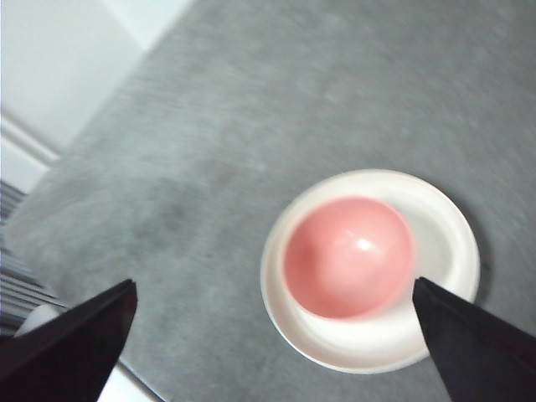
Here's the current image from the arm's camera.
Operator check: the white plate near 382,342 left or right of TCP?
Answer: right
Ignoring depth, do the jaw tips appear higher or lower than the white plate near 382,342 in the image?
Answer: higher
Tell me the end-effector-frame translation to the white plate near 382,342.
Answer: right: 9.5 cm, then down: 16.8 cm, then forward: 16.3 cm
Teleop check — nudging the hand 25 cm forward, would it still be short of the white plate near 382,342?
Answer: nope
